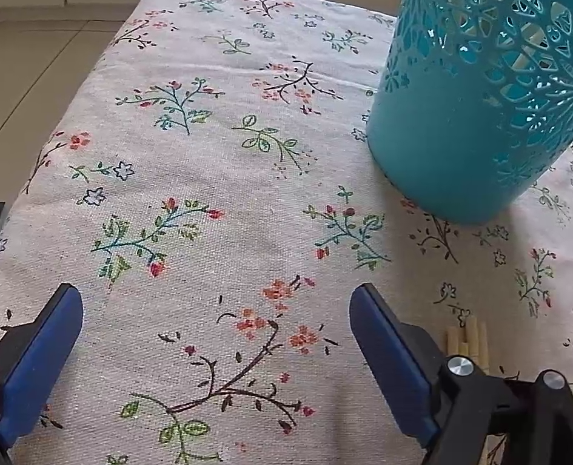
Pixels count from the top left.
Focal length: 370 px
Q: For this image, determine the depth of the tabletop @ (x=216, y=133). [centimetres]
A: 17.6 cm
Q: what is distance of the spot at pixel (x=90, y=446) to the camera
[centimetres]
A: 9.1 cm
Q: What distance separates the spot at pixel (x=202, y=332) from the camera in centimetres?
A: 12.4 cm
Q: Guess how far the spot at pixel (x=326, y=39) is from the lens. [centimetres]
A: 25.2 cm
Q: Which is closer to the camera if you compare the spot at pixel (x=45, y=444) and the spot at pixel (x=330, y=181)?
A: The spot at pixel (x=45, y=444)
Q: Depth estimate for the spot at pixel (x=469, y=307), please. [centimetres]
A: 15.5 cm
